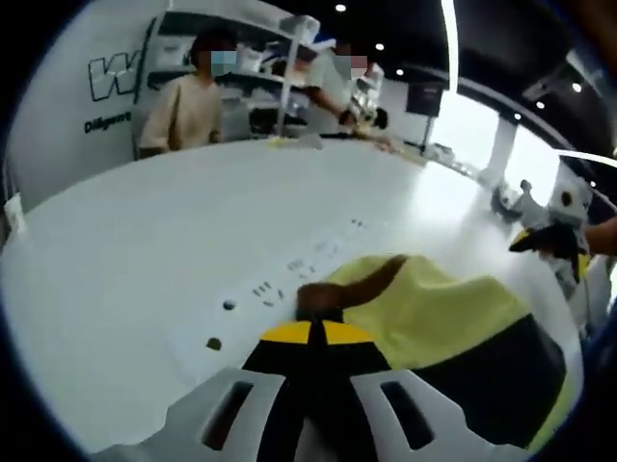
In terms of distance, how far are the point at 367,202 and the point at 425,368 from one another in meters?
0.298

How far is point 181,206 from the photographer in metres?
0.243

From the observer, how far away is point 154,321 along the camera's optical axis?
0.108m

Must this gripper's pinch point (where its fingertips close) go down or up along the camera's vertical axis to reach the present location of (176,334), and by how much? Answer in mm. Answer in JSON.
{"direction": "down", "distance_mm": 22}

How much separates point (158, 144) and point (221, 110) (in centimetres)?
47.3

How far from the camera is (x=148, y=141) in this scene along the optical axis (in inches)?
23.65

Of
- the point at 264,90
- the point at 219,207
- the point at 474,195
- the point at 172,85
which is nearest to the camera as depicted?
the point at 219,207

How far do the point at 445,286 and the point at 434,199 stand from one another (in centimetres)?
46.0

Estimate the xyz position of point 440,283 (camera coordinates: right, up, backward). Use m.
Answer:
(0.100, -0.041, -0.137)

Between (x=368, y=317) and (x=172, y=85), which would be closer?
(x=368, y=317)

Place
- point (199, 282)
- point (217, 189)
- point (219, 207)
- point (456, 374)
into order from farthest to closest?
point (217, 189) > point (219, 207) > point (199, 282) > point (456, 374)

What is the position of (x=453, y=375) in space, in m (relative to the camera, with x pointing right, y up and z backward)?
(0.101, -0.104, -0.094)

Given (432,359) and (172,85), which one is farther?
(172,85)

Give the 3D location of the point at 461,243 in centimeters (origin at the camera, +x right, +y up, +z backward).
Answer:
(27.4, -2.1, -30.9)

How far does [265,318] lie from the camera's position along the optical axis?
0.461 feet

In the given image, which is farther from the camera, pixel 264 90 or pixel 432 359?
pixel 264 90

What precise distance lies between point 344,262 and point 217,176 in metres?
0.289

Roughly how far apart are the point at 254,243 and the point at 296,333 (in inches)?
5.24

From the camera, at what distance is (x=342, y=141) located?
109.1cm

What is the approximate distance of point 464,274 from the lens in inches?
8.96

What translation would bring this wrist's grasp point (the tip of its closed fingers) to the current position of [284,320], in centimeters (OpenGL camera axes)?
(-1.9, -1.6, -1.7)

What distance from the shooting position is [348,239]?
250mm

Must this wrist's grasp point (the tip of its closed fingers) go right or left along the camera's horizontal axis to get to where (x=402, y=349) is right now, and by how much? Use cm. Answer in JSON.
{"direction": "right", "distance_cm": 6.3}

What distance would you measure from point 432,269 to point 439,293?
0.027 metres

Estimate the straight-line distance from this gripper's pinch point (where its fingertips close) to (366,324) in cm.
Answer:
4.2

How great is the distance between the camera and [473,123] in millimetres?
3350

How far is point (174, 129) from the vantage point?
0.681m
